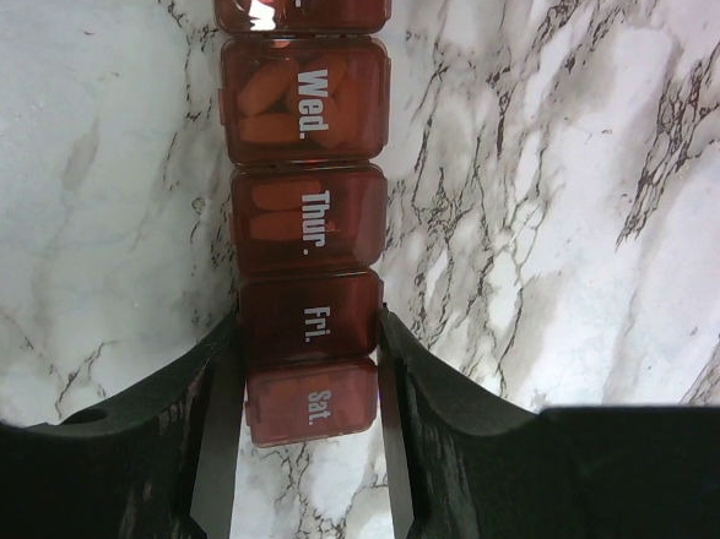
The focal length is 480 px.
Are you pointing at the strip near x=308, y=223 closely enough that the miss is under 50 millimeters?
yes

